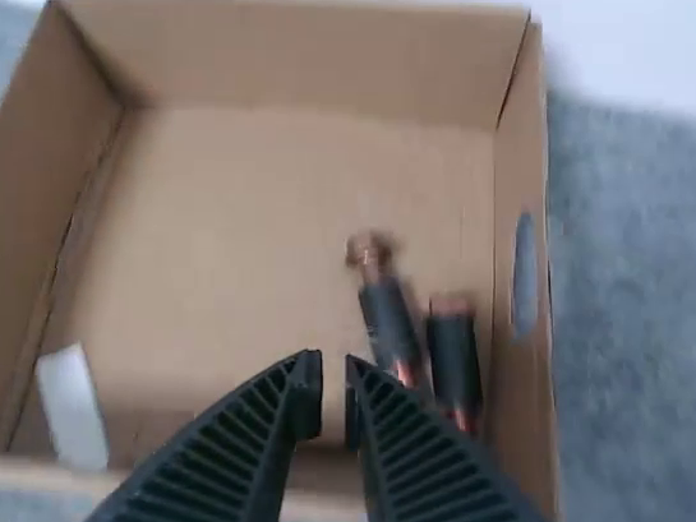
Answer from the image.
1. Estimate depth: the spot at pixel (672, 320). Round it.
approximately 24 cm
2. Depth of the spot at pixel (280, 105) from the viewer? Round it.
approximately 27 cm
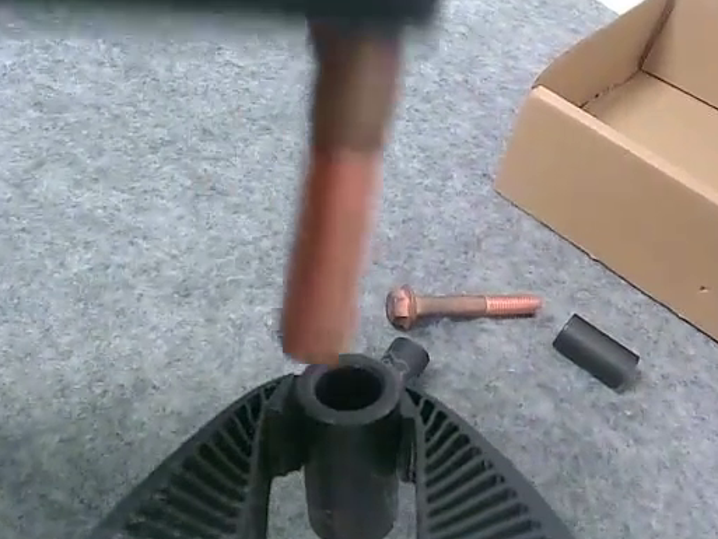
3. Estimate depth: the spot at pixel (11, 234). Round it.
approximately 29 cm
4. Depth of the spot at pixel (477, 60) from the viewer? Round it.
approximately 42 cm
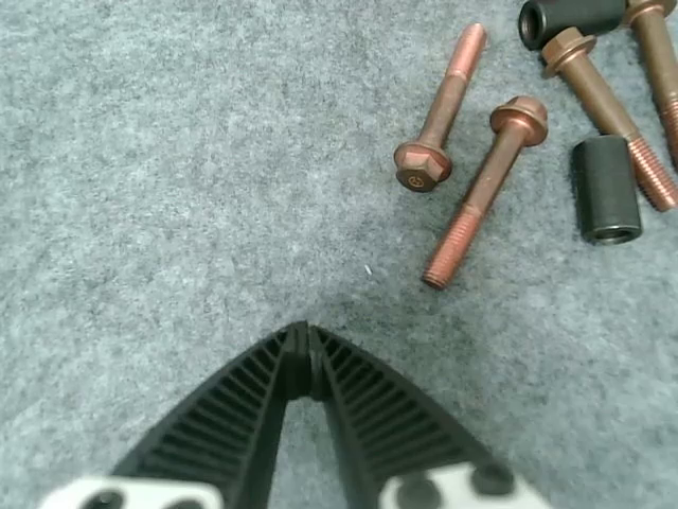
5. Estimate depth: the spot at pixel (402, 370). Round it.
approximately 13 cm
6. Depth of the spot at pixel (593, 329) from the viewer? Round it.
approximately 14 cm
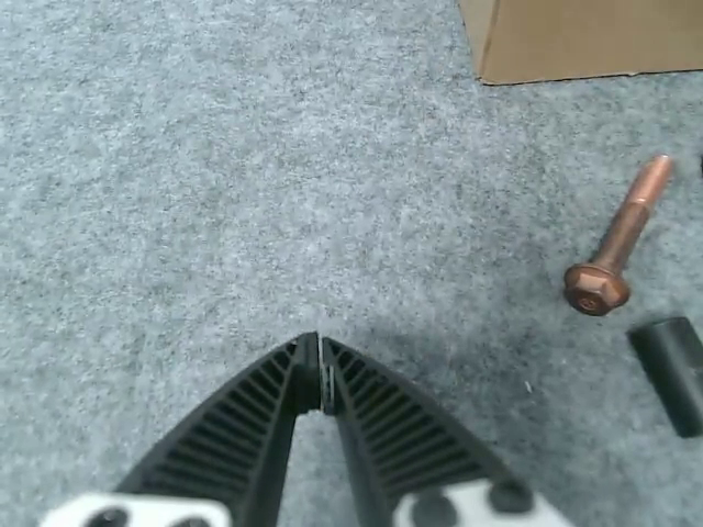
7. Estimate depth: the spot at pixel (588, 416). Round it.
approximately 13 cm
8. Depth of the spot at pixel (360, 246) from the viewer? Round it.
approximately 13 cm
